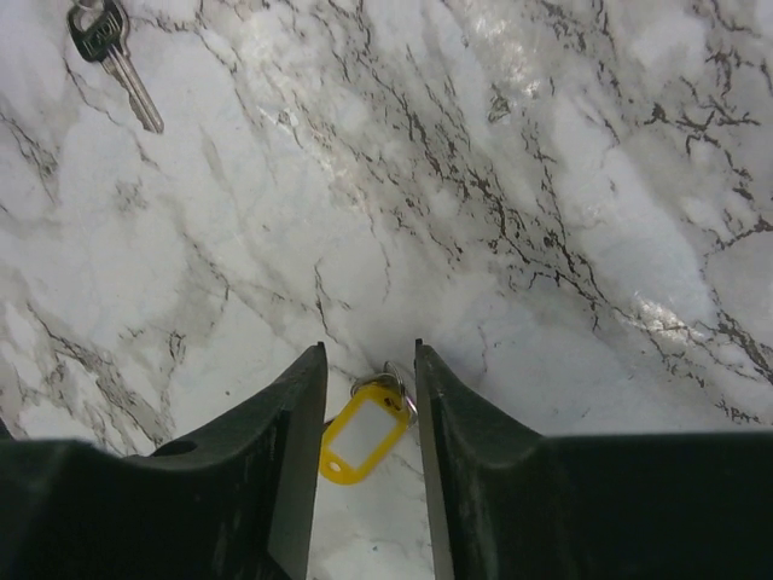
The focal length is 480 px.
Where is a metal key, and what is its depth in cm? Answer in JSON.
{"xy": [100, 42], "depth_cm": 17.1}
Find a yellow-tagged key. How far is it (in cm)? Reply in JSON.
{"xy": [371, 423], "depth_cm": 17.5}
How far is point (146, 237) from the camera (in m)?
0.185
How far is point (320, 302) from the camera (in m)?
0.171
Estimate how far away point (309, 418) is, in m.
0.122
